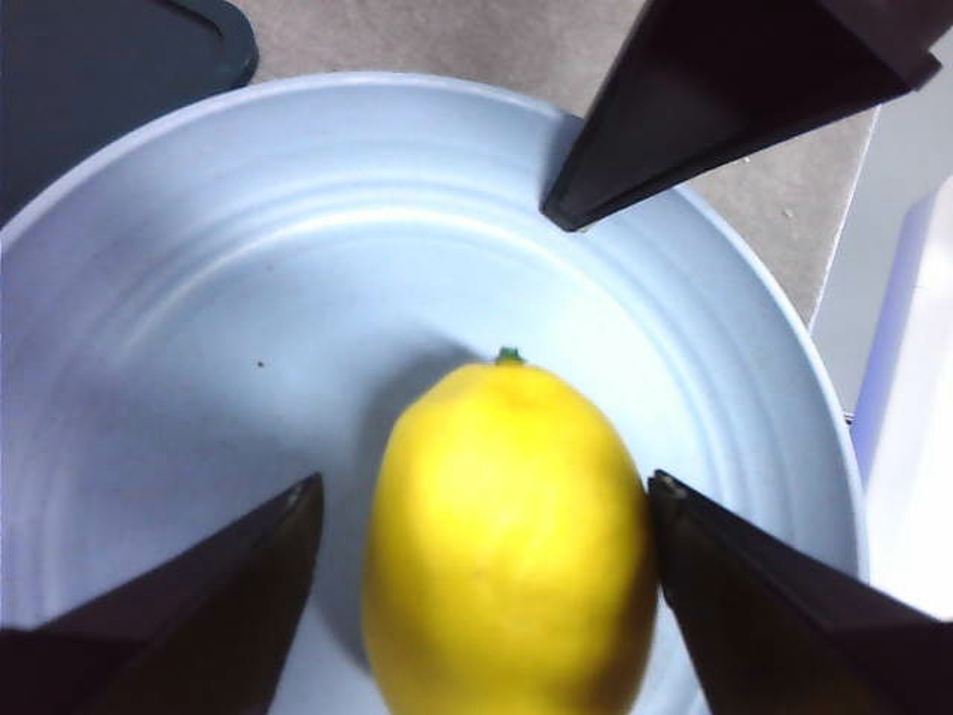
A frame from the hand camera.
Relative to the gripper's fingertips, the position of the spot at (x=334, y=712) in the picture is lower.
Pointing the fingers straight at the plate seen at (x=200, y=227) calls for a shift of 3.1 in to the left and 1.6 in up.
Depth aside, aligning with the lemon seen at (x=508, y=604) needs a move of 0.1 in to the right and 0.2 in down.
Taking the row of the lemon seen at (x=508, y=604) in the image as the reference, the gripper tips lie above it.
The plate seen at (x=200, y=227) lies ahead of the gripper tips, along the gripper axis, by 3.1 in.
